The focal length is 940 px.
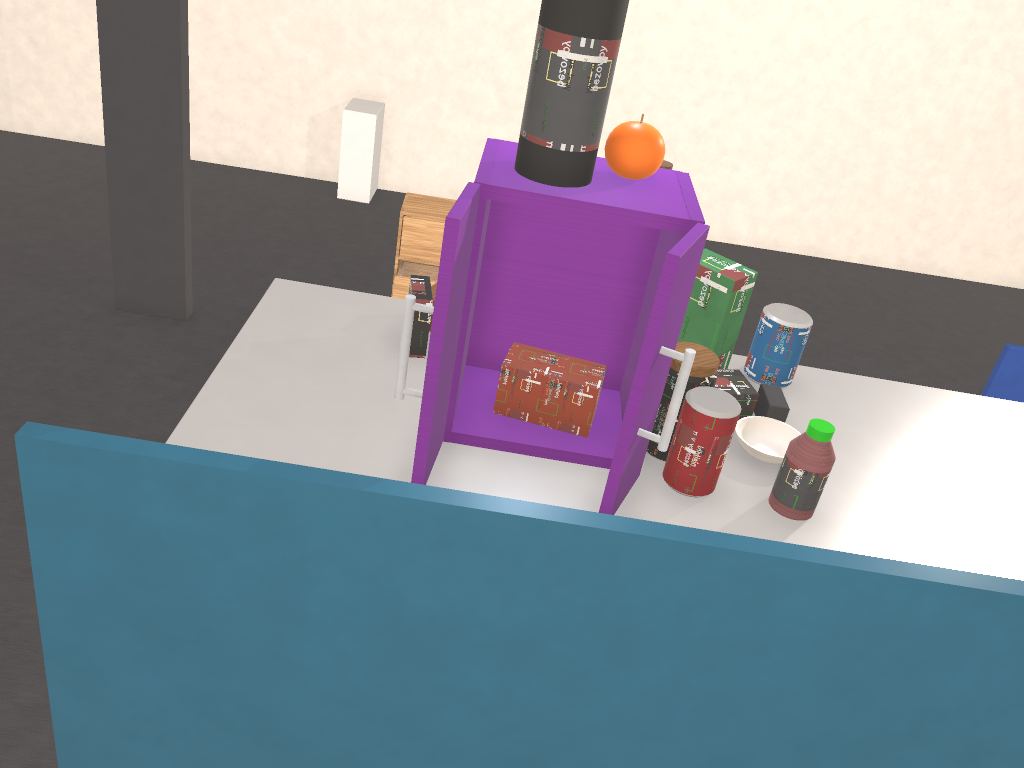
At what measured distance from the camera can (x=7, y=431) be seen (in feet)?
8.12

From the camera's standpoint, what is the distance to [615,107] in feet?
14.05

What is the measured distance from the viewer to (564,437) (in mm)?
1169

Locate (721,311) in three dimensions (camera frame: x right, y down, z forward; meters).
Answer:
(0.288, -0.100, 1.286)

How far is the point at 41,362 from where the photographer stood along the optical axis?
109.29 inches

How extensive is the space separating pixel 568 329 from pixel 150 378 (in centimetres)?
193.1

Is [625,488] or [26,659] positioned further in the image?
[26,659]

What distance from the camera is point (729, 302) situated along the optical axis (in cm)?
127.6

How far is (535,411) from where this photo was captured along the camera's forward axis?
3.856 feet

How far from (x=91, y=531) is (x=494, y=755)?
418mm

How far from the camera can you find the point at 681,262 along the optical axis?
35.62 inches

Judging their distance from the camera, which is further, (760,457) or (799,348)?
(799,348)

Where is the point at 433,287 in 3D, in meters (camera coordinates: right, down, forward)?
(-0.117, -0.144, 1.394)

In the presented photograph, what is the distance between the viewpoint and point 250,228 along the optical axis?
384.9 centimetres

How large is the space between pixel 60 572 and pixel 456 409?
1.691 feet

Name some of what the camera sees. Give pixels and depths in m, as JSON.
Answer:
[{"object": "bowl", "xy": [765, 437], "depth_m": 1.267}, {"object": "box", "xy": [421, 319], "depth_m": 1.282}]

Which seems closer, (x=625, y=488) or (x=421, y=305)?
(x=421, y=305)

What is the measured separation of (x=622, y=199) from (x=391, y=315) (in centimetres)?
51.0
